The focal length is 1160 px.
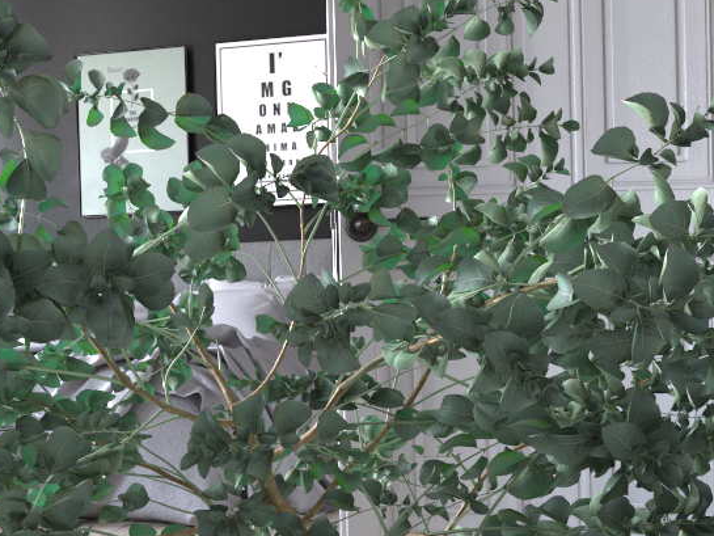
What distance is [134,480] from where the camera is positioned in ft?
14.6

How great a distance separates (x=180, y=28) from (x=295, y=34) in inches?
31.7

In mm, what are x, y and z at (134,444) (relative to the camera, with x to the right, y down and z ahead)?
(-242, 192, 1250)

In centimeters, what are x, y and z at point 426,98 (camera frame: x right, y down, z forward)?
(7, -17, 117)

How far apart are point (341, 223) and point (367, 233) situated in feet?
0.23

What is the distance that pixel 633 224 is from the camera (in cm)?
93

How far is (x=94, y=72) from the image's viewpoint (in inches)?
40.7

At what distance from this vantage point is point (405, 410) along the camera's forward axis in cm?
110

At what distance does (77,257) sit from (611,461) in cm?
38

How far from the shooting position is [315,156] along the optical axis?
0.72m

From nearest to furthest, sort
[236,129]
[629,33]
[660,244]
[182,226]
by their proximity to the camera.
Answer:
1. [660,244]
2. [182,226]
3. [236,129]
4. [629,33]

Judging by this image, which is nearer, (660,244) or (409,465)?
(660,244)

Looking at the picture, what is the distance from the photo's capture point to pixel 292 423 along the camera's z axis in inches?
31.6

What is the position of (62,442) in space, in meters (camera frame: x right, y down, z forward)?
(-0.20, 0.12, 0.79)

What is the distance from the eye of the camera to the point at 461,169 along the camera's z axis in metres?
2.89

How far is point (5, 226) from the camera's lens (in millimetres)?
1271

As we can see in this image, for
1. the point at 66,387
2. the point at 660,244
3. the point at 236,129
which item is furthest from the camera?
the point at 66,387

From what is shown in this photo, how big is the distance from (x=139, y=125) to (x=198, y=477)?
347 centimetres

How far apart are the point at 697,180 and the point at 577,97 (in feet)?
1.19

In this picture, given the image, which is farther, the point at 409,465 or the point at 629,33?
the point at 629,33

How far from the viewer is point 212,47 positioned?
753 centimetres

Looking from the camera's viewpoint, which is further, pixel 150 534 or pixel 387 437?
pixel 387 437

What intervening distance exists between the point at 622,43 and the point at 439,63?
6.46 feet
